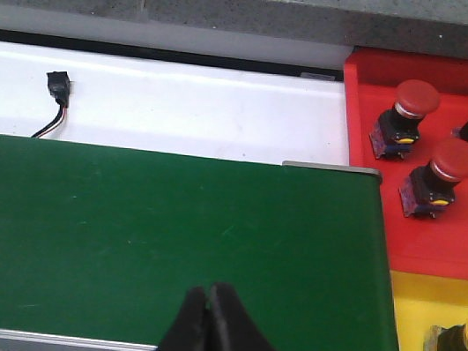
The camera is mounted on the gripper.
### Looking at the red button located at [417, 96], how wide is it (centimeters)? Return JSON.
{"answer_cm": 3.5}

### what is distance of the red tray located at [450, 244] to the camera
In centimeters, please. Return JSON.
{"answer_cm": 38.6}

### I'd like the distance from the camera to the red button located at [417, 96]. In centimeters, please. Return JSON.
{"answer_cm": 37.2}

